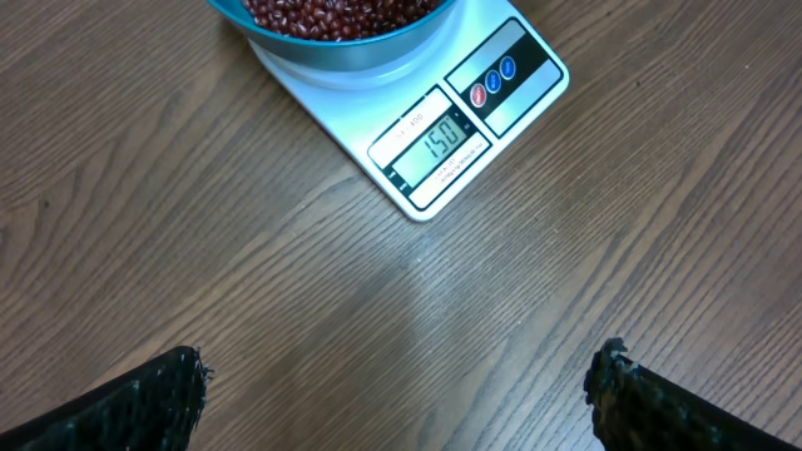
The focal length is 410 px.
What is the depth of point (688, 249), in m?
0.287
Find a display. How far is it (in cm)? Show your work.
Position in the image: (444, 137)
Endpoints: (401, 176), (457, 125)
Apparent size = √((457 − 401)² + (176 − 125)²) = 76 px
Physical size ≈ 5.0 cm
Distance = focal length × physical size / apparent size = 410 × 5.0 / 76 = 27.0 cm
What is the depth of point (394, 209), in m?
0.282
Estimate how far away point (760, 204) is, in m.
0.292
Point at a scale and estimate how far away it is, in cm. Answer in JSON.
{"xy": [424, 114], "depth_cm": 26.8}
